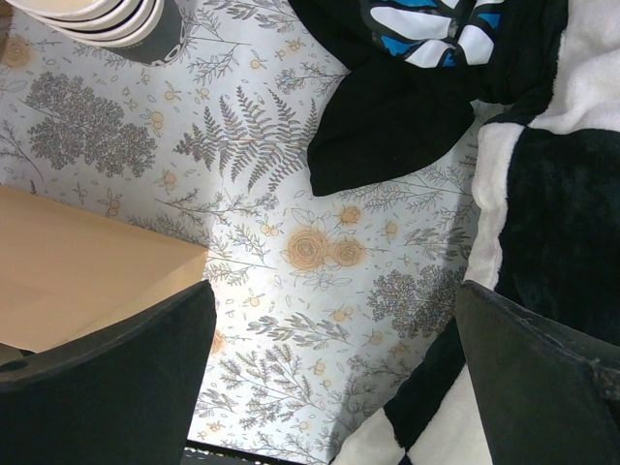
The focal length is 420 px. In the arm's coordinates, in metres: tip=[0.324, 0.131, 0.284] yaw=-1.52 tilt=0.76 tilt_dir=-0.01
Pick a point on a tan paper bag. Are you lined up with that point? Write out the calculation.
Tan paper bag: at (41, 270)
Where the gripper would land, going straight down: (324, 223)
Gap right in the image ≈ -0.161 m
Gap up in the image ≈ -0.008 m
Image right, in the arm's axes = (cos(yaw), sin(yaw)) = (cos(-1.52), sin(-1.52)) = (0.051, -0.999)
Image up, in the arm's axes = (-sin(yaw), cos(yaw)) = (0.999, 0.051)
Move = gap right × image right + gap up × image up = -0.161 × (0.051, -0.999) + (-0.008) × (0.999, 0.051) = (-0.016, 0.160) m
Goal = tip + move = (0.324, 0.131) + (-0.016, 0.160) = (0.308, 0.291) m
Distance to move = √((-0.016)² + 0.160²) = 0.161 m
Lined up (within 0.02 m)? 0.161 ≥ 0.02, so no
